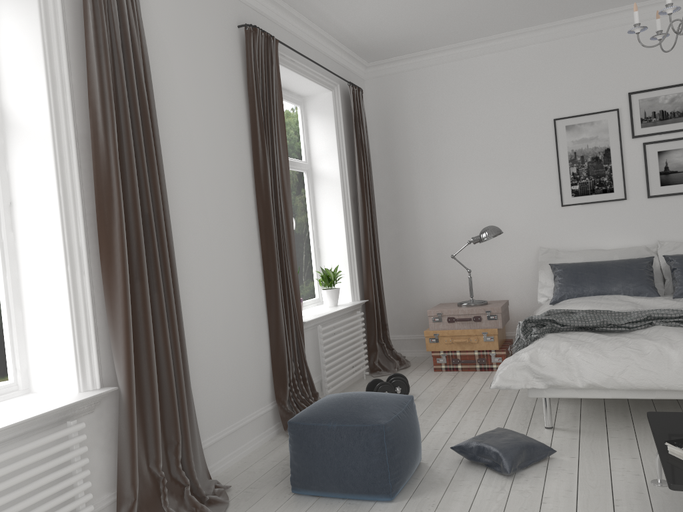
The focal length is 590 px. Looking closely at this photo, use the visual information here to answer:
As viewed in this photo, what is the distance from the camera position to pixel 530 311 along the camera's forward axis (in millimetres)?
5622

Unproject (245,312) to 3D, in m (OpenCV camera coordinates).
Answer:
(-0.60, 0.35, 3.69)

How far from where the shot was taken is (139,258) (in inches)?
104

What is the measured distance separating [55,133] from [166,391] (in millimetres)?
1236

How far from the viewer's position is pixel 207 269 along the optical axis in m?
3.37

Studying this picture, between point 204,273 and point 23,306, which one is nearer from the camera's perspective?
point 23,306

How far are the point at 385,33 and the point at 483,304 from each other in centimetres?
254

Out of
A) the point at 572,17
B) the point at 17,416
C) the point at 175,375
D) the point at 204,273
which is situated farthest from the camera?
the point at 572,17

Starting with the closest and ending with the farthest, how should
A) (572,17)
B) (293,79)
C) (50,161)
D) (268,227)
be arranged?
(50,161), (268,227), (293,79), (572,17)

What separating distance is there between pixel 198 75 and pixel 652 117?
3925mm

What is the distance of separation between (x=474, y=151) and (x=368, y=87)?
1.31m

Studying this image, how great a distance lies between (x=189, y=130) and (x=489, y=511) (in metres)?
2.46

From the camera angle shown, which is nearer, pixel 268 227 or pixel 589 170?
pixel 268 227

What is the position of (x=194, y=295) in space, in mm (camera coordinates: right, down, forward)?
(-806, 214, 3240)

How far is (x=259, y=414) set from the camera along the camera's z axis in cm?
373

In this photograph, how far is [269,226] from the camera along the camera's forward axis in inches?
154

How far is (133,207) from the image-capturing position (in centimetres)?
265

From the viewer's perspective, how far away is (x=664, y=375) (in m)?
3.10

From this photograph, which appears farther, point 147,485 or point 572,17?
point 572,17

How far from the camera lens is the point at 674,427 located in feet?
8.02

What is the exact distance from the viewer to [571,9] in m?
5.07

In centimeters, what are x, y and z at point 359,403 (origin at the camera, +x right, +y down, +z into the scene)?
(9, 73, 292)

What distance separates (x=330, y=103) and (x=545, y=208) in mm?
2222
